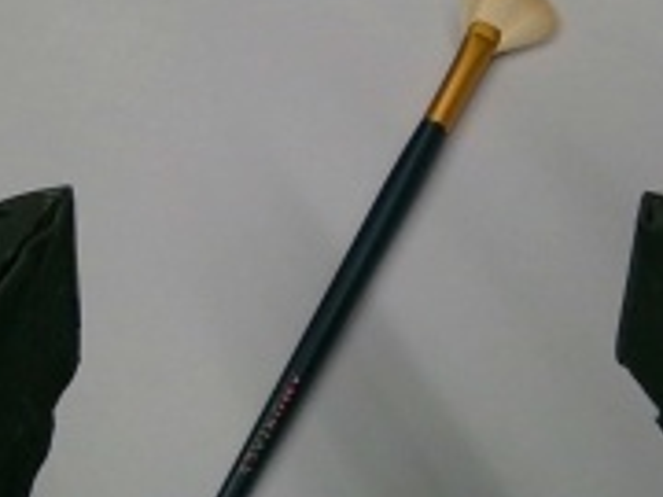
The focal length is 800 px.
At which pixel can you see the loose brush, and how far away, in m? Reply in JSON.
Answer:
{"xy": [370, 248], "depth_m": 0.186}

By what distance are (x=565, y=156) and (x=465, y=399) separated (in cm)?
6.5

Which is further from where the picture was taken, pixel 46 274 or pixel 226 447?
pixel 226 447

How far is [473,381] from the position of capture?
17.3cm

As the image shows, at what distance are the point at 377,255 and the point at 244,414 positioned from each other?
4.6 centimetres

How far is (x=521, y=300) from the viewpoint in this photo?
18.0cm

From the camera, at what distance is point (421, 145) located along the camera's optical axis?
0.641 ft

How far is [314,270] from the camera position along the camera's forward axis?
0.623 feet

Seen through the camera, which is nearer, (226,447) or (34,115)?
(226,447)

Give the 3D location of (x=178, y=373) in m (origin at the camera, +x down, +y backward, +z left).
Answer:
(0.028, -0.183, 0.035)

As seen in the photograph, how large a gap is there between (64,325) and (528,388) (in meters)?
0.109

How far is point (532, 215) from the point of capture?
0.189m

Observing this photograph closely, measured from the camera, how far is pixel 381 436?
0.170 meters

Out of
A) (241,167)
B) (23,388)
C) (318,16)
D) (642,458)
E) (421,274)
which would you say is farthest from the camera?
(318,16)

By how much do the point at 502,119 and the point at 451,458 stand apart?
0.085m

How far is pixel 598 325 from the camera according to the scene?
0.574ft

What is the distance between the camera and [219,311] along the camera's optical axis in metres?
0.188

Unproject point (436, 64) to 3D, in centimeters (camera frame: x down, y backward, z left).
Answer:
(-4.9, -21.3, -2.8)
